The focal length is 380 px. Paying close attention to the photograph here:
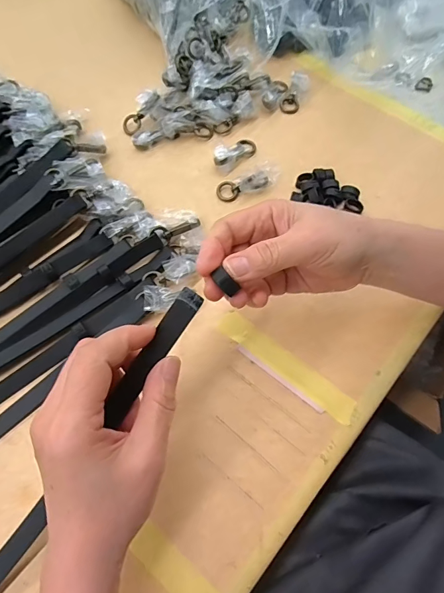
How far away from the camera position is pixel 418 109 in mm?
476

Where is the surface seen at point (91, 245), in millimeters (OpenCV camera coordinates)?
(-132, -52, 383)

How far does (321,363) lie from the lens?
0.335 m

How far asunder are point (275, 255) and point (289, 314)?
121mm

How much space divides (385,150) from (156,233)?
28.7cm

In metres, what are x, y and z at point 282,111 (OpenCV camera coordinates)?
(0.076, -0.232, 0.471)

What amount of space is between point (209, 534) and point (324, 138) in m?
0.428

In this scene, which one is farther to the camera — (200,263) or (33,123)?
(33,123)

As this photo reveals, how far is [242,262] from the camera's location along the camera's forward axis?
24.9cm

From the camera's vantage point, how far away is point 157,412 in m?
0.219

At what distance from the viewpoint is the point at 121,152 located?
43.8cm

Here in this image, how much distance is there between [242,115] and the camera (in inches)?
17.76

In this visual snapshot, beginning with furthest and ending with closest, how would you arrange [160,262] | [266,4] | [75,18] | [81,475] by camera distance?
[75,18], [266,4], [160,262], [81,475]

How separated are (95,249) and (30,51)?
36.2cm

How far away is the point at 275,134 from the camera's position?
454 mm

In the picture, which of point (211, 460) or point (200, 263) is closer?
point (200, 263)

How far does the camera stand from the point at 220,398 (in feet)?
1.069

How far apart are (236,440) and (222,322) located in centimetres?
10.4

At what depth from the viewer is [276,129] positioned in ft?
1.507

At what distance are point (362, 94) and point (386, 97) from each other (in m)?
0.030

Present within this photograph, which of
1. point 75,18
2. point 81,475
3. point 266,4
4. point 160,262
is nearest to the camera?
point 81,475

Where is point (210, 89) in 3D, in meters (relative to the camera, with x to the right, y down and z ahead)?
(-0.014, -0.245, 0.446)

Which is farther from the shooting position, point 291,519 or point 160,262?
point 160,262
